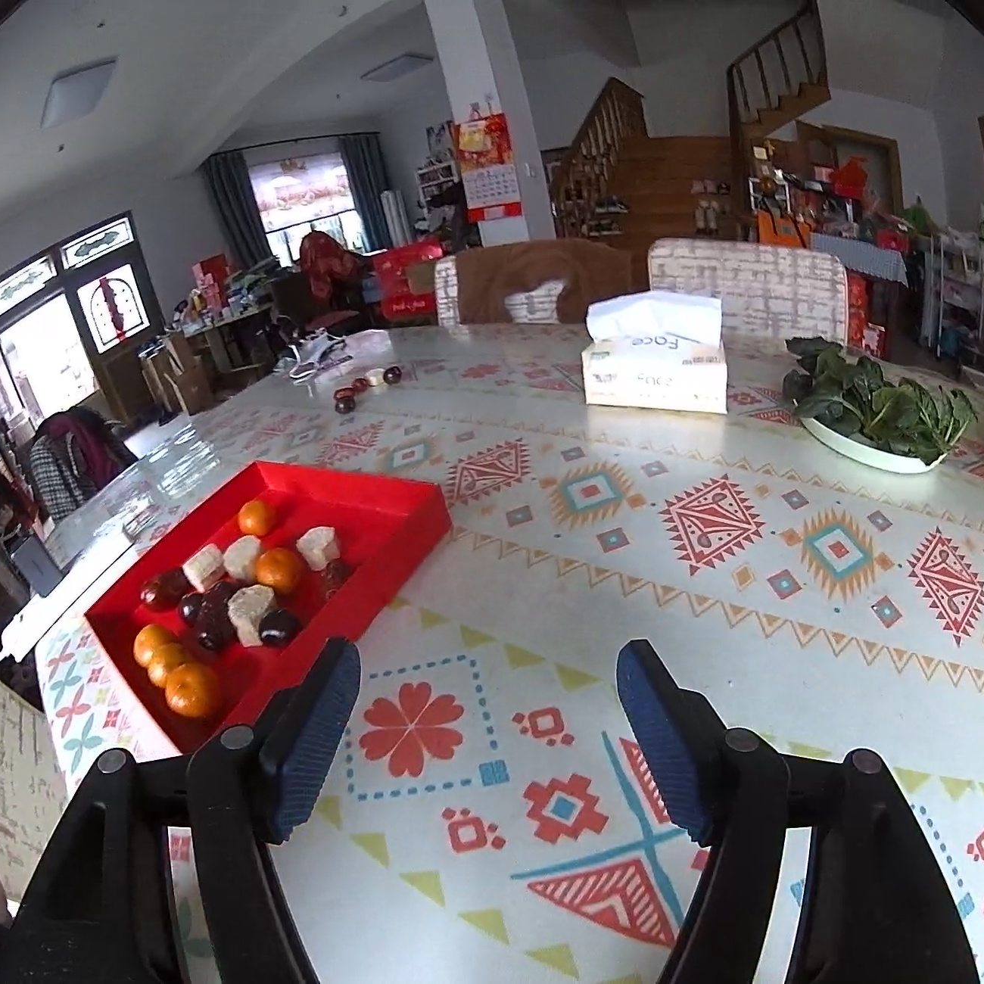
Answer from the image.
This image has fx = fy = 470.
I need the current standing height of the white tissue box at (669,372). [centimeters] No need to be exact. Its top is 6 centimetres up.
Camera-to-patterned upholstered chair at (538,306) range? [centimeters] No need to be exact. The depth is 92 centimetres.
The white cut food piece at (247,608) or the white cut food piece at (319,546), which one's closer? Going with the white cut food piece at (247,608).
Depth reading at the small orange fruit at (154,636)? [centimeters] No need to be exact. Roughly 25 centimetres.
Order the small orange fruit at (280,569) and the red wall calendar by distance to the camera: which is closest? I'd say the small orange fruit.
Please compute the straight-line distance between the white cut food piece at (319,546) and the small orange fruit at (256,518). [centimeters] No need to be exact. Estimated: 9 centimetres.
